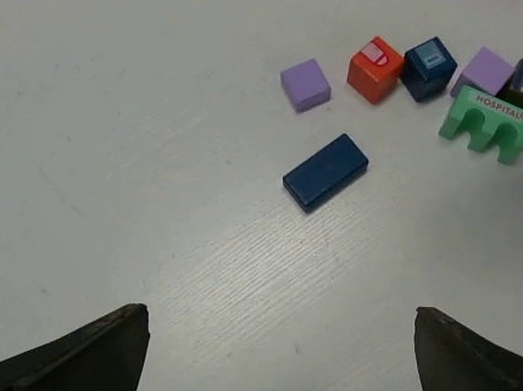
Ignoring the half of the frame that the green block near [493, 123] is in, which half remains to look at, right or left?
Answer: left
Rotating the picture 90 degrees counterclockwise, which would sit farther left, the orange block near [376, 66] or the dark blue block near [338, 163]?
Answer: the orange block
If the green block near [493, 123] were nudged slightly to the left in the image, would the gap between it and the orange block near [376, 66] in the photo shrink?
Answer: yes
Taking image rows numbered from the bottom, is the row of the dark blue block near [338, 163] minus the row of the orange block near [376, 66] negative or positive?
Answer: negative
